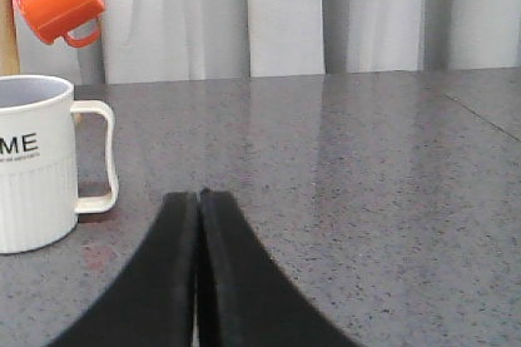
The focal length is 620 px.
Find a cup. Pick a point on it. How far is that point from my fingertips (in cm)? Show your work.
Where the fingertips would meet: pixel (212, 257), depth ≈ 11.7 cm
Cup: pixel (9, 128), depth ≈ 36.9 cm
Forward = object depth - fingertip depth = 36.9 - 11.7 = 25.2 cm
Right of the fingertips ≈ -11.5 cm
Down from the fingertips ≈ -0.8 cm
Distance = √(forward² + right² + down²) = √(25.2² + (-11.5)² + (-0.8)²) = 27.7 cm
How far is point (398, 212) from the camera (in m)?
0.432
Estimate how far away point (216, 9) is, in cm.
75.4
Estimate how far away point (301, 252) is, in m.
0.385
